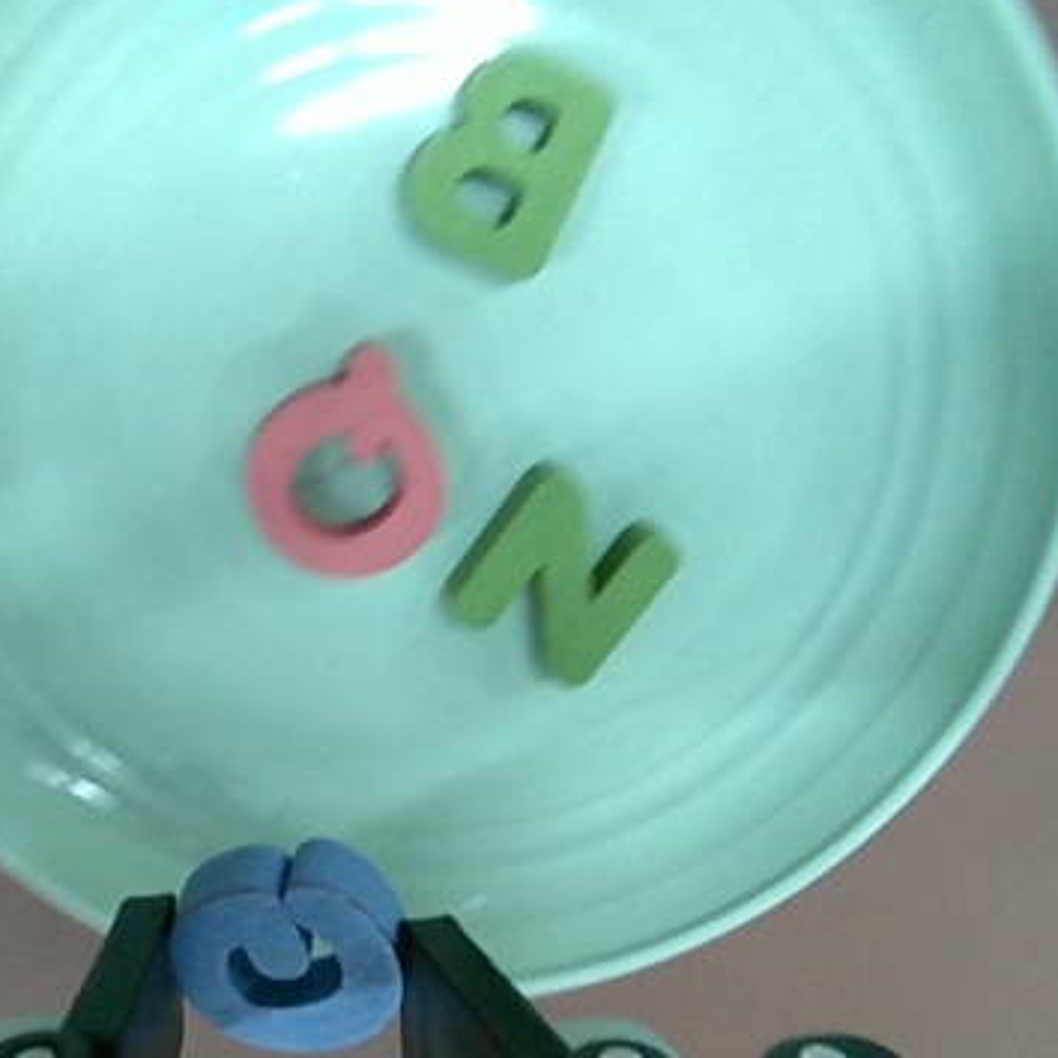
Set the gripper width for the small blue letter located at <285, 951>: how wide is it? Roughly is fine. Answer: around 0.03 metres
